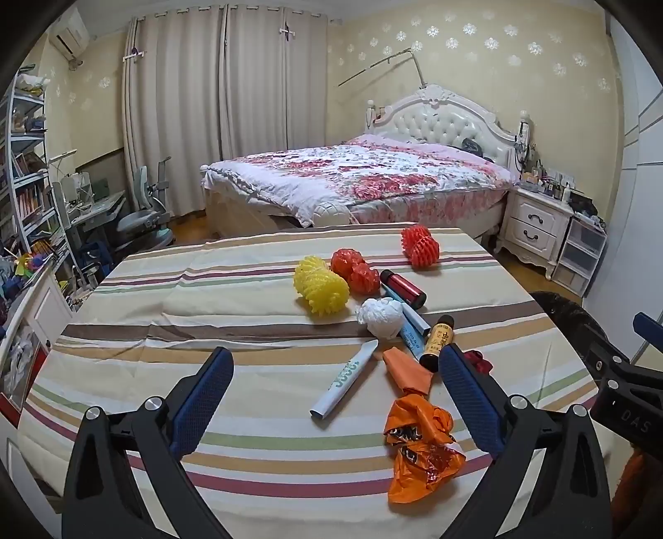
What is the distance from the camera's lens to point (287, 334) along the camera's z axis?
0.27 m

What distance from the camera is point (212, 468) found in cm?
14.3

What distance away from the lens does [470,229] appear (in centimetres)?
128.1

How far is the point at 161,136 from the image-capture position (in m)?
1.84

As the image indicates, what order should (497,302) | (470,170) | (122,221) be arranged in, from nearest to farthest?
1. (497,302)
2. (470,170)
3. (122,221)

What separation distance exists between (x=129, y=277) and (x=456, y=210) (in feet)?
4.05

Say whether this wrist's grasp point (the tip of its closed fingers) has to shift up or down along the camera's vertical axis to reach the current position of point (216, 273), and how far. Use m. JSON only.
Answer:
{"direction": "up", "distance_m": 0.042}

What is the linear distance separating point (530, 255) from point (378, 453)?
1977 mm

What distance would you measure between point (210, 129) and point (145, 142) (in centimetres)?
73.2

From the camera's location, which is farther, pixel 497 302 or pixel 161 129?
pixel 161 129

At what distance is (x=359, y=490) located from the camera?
0.14m

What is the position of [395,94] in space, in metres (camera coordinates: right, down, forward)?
(0.678, -2.094, 2.281)

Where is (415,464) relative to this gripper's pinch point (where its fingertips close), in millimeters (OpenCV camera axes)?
(56, 94, 4)

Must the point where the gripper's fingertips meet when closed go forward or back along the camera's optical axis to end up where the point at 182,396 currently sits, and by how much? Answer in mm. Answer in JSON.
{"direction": "back", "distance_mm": 63}

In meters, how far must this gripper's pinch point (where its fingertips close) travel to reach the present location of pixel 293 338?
0.14

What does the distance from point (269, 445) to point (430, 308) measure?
0.24 metres

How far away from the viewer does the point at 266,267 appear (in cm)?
38.9

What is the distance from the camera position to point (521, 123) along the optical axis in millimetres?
1365

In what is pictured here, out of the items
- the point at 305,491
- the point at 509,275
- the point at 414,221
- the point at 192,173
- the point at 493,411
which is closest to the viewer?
the point at 493,411

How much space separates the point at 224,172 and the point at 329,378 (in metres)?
1.42

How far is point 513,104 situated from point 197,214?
339.0 cm

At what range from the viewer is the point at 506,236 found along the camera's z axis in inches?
63.22

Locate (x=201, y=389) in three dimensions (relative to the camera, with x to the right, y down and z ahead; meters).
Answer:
(-0.047, 0.039, 0.075)

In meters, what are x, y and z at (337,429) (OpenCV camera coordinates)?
(0.002, 0.124, 0.182)

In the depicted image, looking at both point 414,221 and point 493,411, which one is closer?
point 493,411

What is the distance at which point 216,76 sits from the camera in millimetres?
1837
